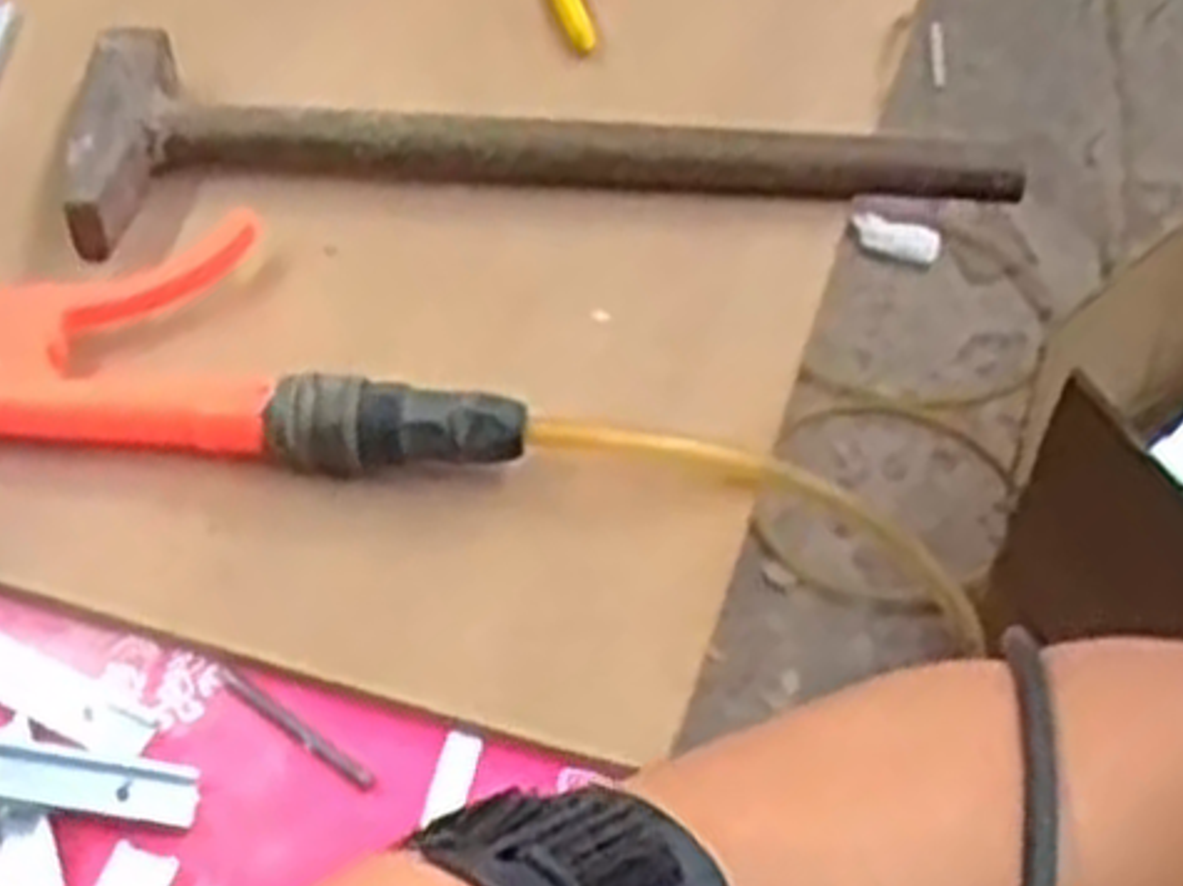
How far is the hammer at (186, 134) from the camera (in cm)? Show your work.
Opposite edges: (67, 231), (1023, 170)
Real size across the view ≈ 32.1 cm
Apparent size = √((1023 − 67)² + (231 − 170)²) = 958 px
Focal length ≈ 1860 px
Distance from the camera = focal length × real size / apparent size = 1860 × 32.1 / 958 = 62.3 cm
